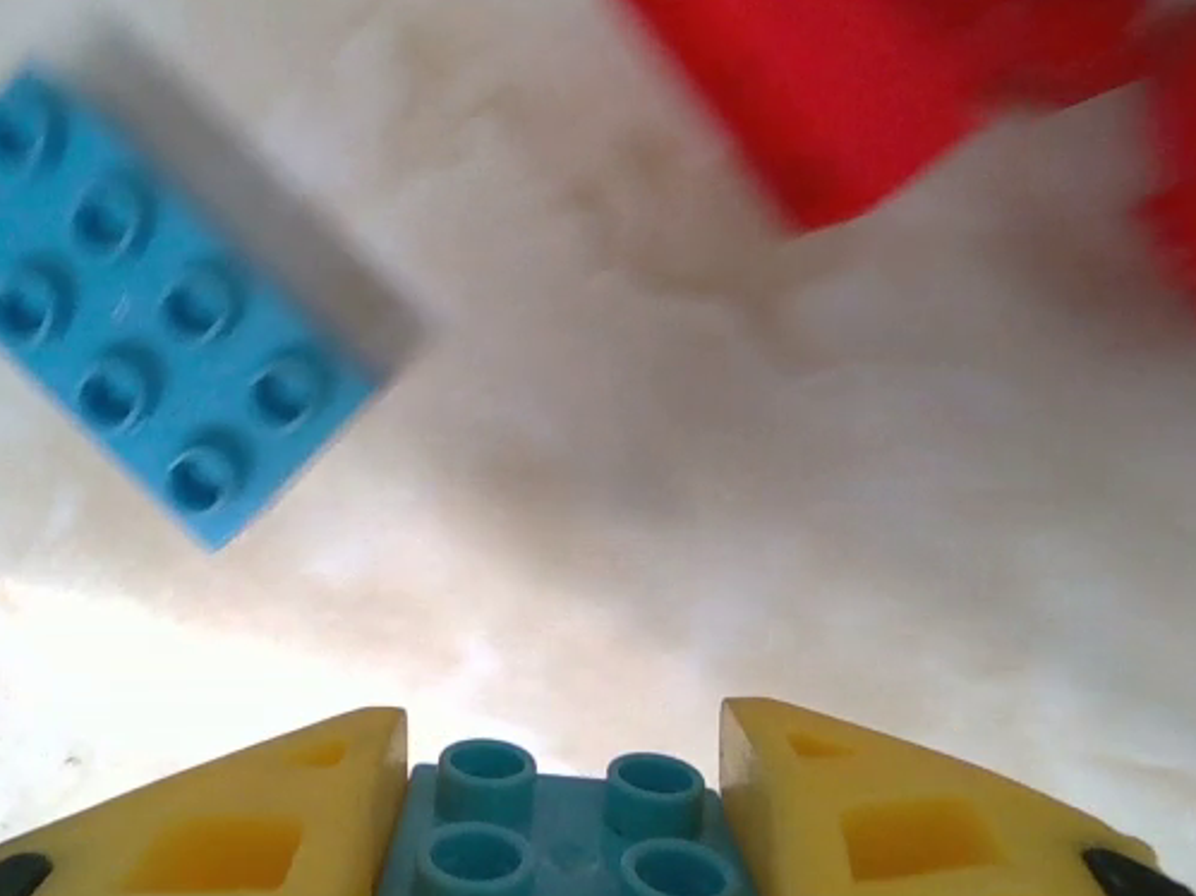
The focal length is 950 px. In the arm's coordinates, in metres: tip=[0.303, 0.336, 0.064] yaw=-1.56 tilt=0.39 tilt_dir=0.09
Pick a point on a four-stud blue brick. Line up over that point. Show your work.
Four-stud blue brick: pixel (569, 854)
Spot straight below the gripper: (538, 752)
Error right in the picture ≈ 0.003 m
Error up in the picture ≈ -0.002 m
Picture right, in the arm's axes = (cos(yaw), sin(yaw)) = (cos(-1.56), sin(-1.56)) = (0.011, -1.000)
Picture up, in the arm's axes = (-sin(yaw), cos(yaw)) = (1.000, 0.011)
Move = error right × picture right + error up × picture up = 0.003 × (0.011, -1.000) + (-0.002) × (1.000, 0.011) = (-0.002, -0.003) m
New position = tip + move = (0.303, 0.336) + (-0.002, -0.003) = (0.301, 0.333) m
Distance to move = √((-0.002)² + (-0.003)²) = 0.004 m
Lined up to begin with (within 0.02 m)? 0.004 < 0.02, so yes
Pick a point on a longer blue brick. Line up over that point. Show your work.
Longer blue brick: pixel (152, 312)
Spot straight below the gripper: (538, 752)
Error right in the picture ≈ -0.053 m
Error up in the picture ≈ 0.045 m
Picture right, in the arm's axes = (cos(yaw), sin(yaw)) = (cos(-1.56), sin(-1.56)) = (0.011, -1.000)
Picture up, in the arm's axes = (-sin(yaw), cos(yaw)) = (1.000, 0.011)
Move = error right × picture right + error up × picture up = -0.053 × (0.011, -1.000) + 0.045 × (1.000, 0.011) = (0.044, 0.053) m
New position = tip + move = (0.303, 0.336) + (0.044, 0.053) = (0.347, 0.389) m
Distance to move = √(0.044² + 0.053²) = 0.069 m
Lined up to begin with (within 0.02 m)? 0.069 ≥ 0.02, so no
